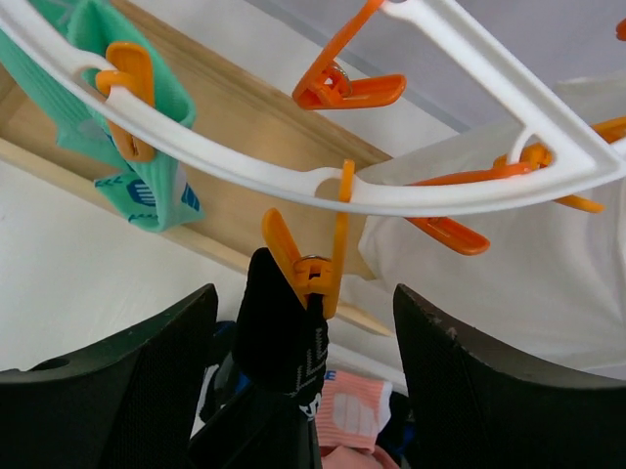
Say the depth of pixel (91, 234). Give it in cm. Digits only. 45.9
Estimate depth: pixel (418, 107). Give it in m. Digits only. 0.649
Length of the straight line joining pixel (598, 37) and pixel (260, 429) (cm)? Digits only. 57.9
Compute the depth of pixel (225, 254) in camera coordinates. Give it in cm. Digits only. 45.7
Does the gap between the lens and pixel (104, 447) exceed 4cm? Yes.
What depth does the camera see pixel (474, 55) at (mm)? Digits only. 113
